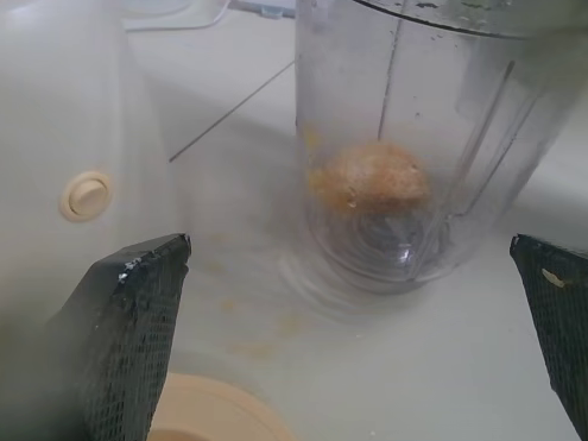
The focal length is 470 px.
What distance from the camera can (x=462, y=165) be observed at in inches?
7.15

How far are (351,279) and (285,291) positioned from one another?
1.51 inches

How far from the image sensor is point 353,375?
225 mm

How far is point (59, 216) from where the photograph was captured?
0.189 m

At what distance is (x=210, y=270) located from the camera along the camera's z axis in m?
0.267

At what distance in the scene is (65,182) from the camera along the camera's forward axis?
18.3cm

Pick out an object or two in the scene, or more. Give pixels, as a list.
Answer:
- blender jar [451,105]

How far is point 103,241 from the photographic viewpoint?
0.689ft

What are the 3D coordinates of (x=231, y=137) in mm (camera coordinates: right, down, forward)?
(-48, -63, 356)

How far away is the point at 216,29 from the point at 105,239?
0.347 meters

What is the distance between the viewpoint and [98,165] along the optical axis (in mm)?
191

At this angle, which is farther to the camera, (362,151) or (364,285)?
(364,285)

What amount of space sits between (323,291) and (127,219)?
0.110m

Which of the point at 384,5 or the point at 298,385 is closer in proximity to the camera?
the point at 384,5

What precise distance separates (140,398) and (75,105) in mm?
135

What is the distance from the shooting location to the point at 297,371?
22.5 centimetres

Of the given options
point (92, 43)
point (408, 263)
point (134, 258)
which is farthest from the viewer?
point (408, 263)

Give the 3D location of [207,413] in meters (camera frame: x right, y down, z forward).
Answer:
(-0.035, 0.078, 0.192)
